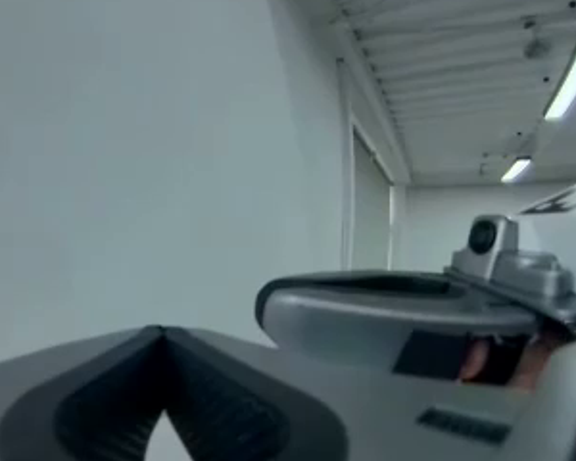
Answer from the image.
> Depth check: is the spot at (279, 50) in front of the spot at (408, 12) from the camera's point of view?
yes
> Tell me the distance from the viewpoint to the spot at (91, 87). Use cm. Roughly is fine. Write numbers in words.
forty-one centimetres
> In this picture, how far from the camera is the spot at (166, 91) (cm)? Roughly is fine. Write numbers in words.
fifty-eight centimetres
